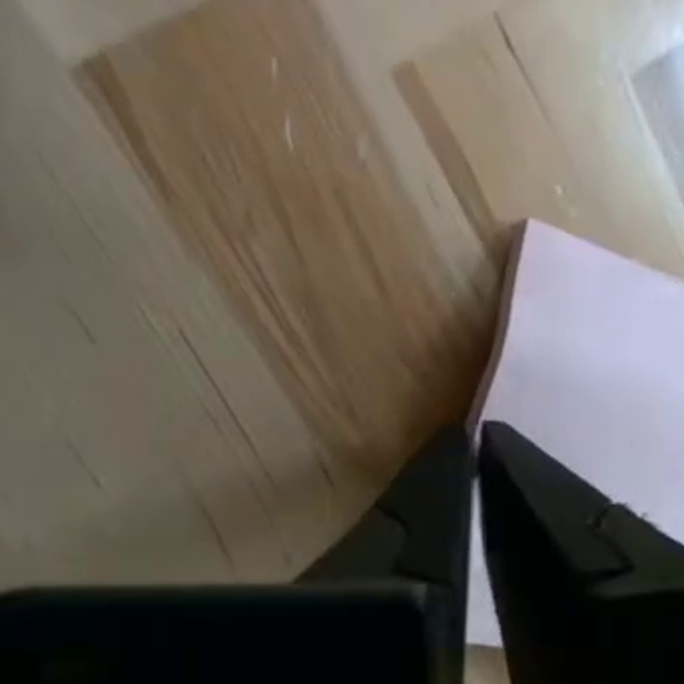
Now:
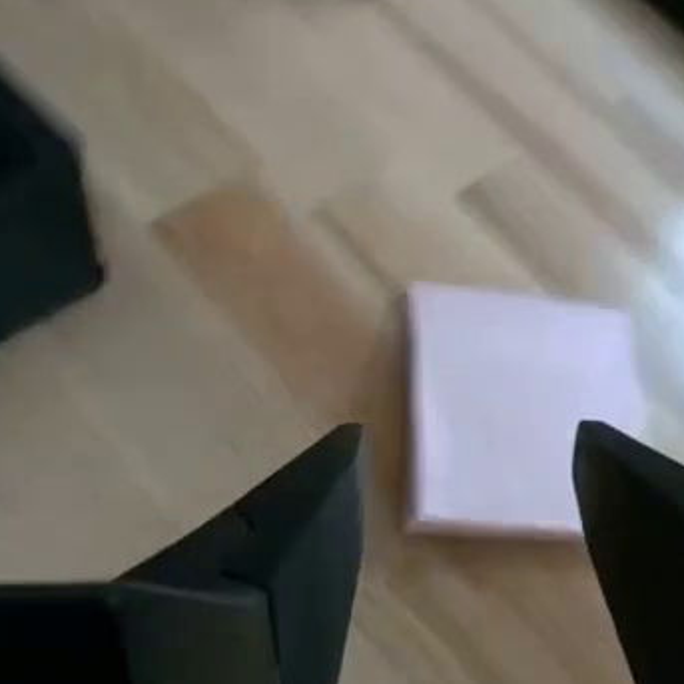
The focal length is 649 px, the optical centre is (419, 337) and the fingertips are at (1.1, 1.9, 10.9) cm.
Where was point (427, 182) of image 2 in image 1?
[589, 38]
